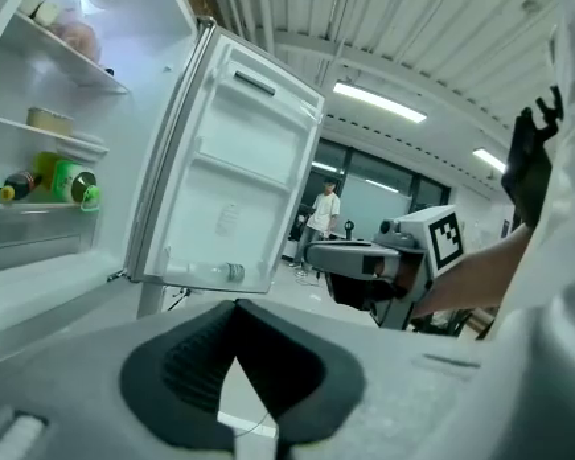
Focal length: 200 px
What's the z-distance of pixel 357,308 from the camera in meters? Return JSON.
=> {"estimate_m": 0.281}
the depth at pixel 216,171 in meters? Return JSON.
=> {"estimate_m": 0.517}
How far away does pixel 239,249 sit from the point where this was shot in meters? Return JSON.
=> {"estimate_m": 0.646}
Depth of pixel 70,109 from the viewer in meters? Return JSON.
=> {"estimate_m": 0.347}
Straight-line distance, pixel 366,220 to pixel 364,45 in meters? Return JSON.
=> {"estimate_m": 3.210}
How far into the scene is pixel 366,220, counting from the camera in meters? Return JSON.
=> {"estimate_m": 4.249}
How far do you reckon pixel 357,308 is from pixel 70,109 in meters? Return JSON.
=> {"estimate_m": 0.978}
